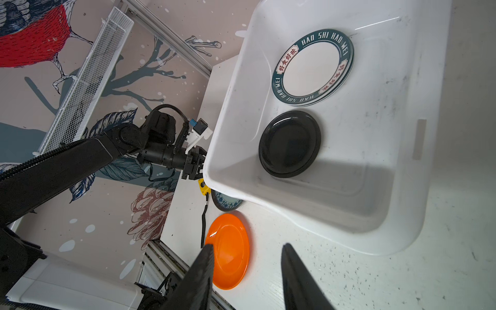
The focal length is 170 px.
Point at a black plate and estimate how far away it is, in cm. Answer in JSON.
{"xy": [290, 140], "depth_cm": 40.4}
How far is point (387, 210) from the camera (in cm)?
15.9
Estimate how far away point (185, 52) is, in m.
0.74
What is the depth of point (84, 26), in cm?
52.4
